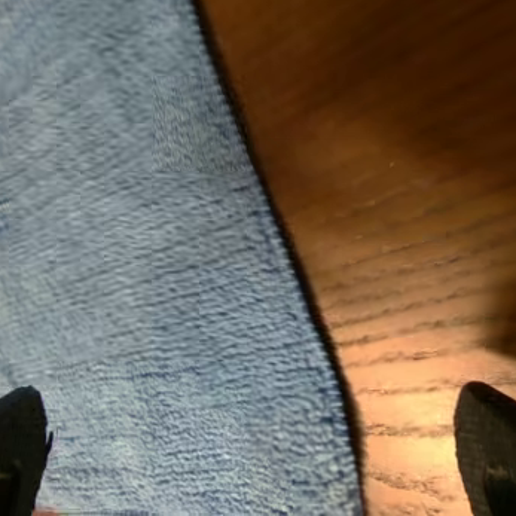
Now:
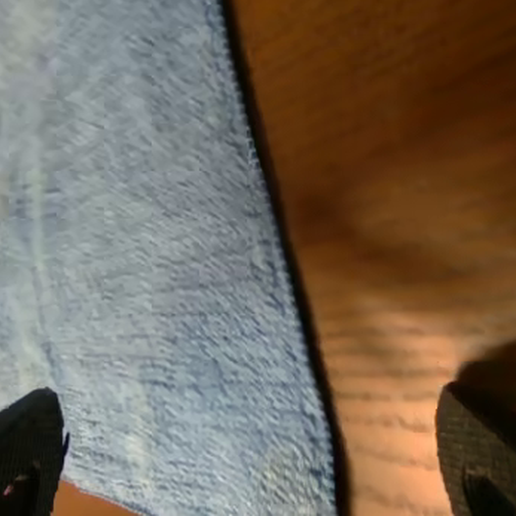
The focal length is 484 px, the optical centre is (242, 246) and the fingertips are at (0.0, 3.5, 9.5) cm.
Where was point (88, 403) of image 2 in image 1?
[63, 420]
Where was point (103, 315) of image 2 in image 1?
[75, 322]
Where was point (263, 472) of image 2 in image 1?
[273, 435]
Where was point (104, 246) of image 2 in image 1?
[72, 249]
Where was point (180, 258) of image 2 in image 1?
[163, 244]
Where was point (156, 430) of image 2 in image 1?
[151, 423]
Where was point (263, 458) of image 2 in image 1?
[272, 421]
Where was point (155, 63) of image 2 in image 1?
[120, 56]
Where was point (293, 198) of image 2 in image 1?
[275, 168]
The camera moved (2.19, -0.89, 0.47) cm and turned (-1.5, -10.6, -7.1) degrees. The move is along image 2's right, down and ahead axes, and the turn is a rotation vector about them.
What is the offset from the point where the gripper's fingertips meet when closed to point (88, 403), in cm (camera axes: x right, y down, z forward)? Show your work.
Same point in image 1: (63, 420)
Lens distortion: small
Corrected for the turn = (63, 420) rotated by (1.5, 10.6, 7.1) degrees = (142, 381)
Disparity in x = 142 - 88 = 54 px
Pixels from centre = 142 - 242 = -100 px
Depth = (focal length × move right - pixels from centre × move ahead) / disparity = (484 × 2.19 - (-100) × 0.47) / 54 = (1059.96 - (-47)) / 54 = 1106.96 / 54 = 20.5 cm
Right of the camera = (x - centre x) × depth / focal length = (88 - 242) × 20.5 / 484 = -6.5 cm
Down from the camera = (y - centre y) × depth / focal length = (403 - 246) × 20.5 / 484 = 6.6 cm
From the fingertips = (right, down, depth) - fingertips = (-6.5, 6.6, 20.5) - (0.0, 3.5, 9.5) = (-6.5, 3.1, 11.0) cm
Is that point where the fingertips would close? no
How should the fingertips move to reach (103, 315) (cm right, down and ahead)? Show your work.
Same point in image 1: (75, 322)
Lens distortion: small
Corrected for the turn = (75, 322) rotated by (1.5, 10.6, 7.1) degrees = (164, 291)
Disparity in x = 164 - 103 = 61 px
Pixels from centre = 164 - 242 = -78 px
Depth = (focal length × move right - pixels from centre × move ahead) / disparity = (484 × 2.19 - (-78) × 0.47) / 61 = (1059.96 - (-36.66)) / 61 = 1096.62 / 61 = 18.0 cm
Right of the camera = (x - centre x) × depth / focal length = (103 - 242) × 18.0 / 484 = -5.2 cm
Down from the camera = (y - centre y) × depth / focal length = (315 - 246) × 18.0 / 484 = 2.6 cm
From the fingertips = (right, down, depth) - fingertips = (-5.2, 2.6, 18.0) - (0.0, 3.5, 9.5) = (-5.2, -0.9, 8.5) cm
Is that point where the fingertips would close? no
